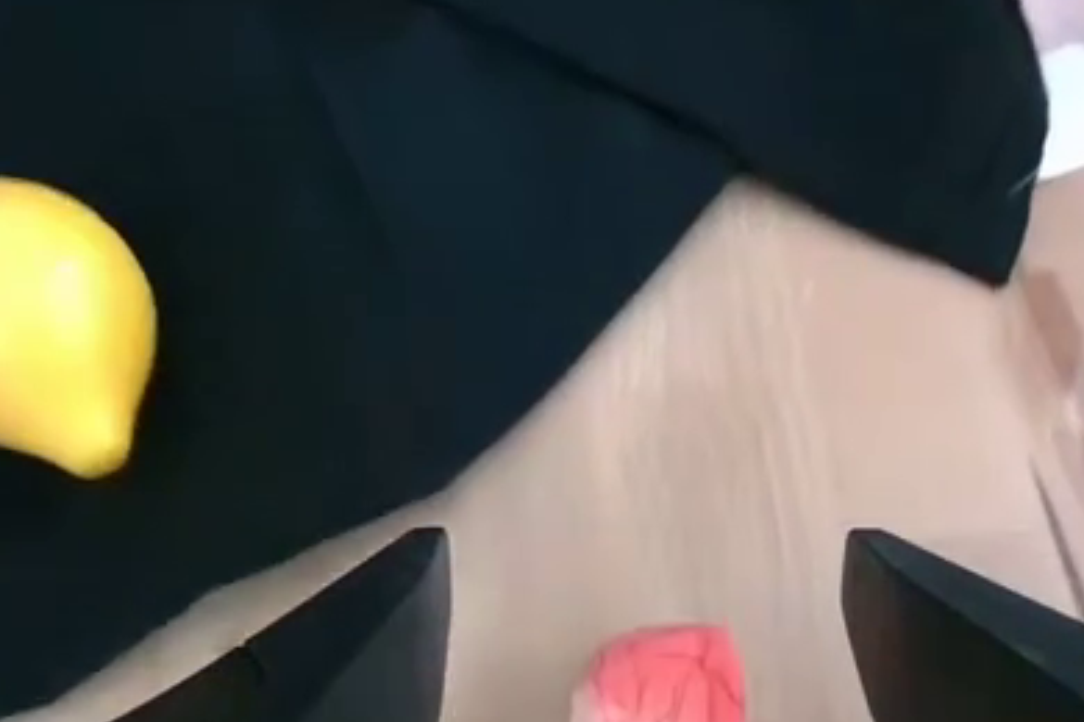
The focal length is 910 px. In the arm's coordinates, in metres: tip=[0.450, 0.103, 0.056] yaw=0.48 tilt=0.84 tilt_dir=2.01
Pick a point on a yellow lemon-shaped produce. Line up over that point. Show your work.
Yellow lemon-shaped produce: at (12, 309)
Spot straight below the gripper: (633, 655)
Error right in the image ≈ -0.103 m
Error up in the image ≈ 0.050 m
Image right, in the arm's axes = (cos(yaw), sin(yaw)) = (cos(0.48), sin(0.48)) = (0.887, 0.462)
Image up, in the arm's axes = (-sin(yaw), cos(yaw)) = (-0.462, 0.887)
Move = error right · image right + error up · image up = -0.103 · (0.887, 0.462) + 0.050 · (-0.462, 0.887) = (-0.114, -0.003) m
Target = tip + move = (0.450, 0.103) + (-0.114, -0.003) = (0.336, 0.100) m
Distance to move = √((-0.114)² + (-0.003)²) = 0.114 m
Already lined up (within 0.02 m)? 0.114 ≥ 0.02, so no
